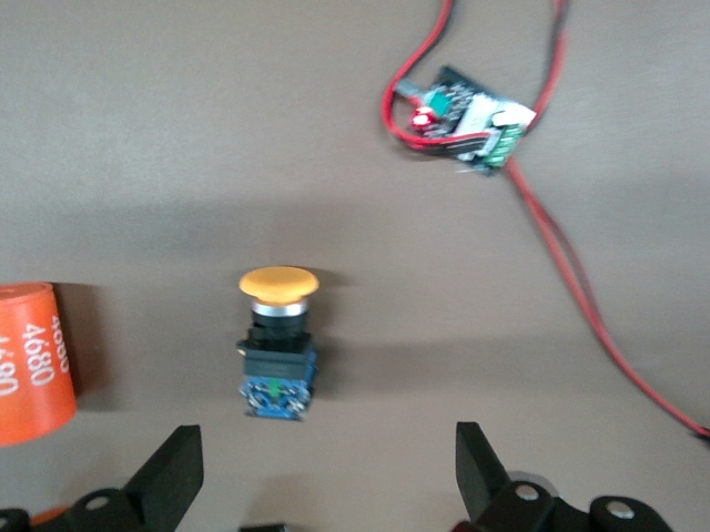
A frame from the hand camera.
1. Considering only straight-line distance, is the small circuit board at 466,116 within 38 centimeters of the gripper's fingertips?
Options: Yes | No
Yes
2. For horizontal centring in the photo, must the orange cylinder at 33,361 travel left or right?
Options: left | right
right
3. In the image, should the orange cylinder at 33,361 move up or down to reach the small circuit board at 466,116?
Options: up | down
up
4. With a forward move of 10 centimeters, do the fingertips end up short of where they'd be level with the orange cylinder at 33,361?
Options: Yes | No
No
